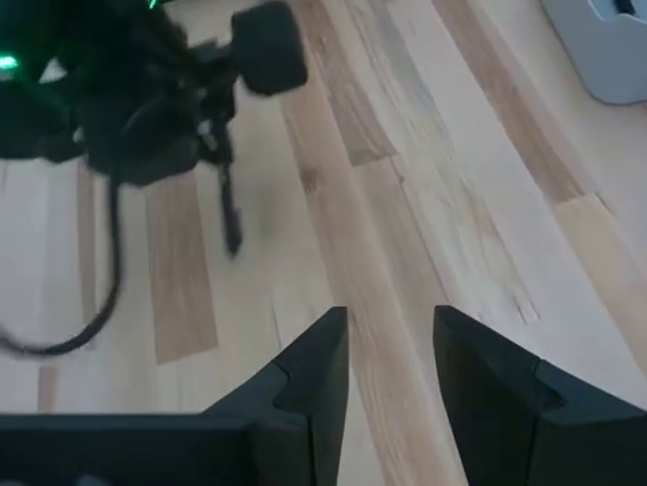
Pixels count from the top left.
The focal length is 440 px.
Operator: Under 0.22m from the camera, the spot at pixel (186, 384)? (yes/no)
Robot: no
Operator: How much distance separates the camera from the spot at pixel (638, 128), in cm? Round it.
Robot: Its depth is about 33cm.
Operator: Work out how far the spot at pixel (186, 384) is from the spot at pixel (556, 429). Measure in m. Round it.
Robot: Close to 0.29m.
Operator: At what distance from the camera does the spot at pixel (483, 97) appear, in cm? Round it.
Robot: Somewhere near 37cm.
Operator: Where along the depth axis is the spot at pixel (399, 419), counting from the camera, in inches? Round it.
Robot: Its depth is about 11in.
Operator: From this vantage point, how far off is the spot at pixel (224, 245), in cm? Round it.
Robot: The camera is 35cm from the spot at pixel (224, 245).
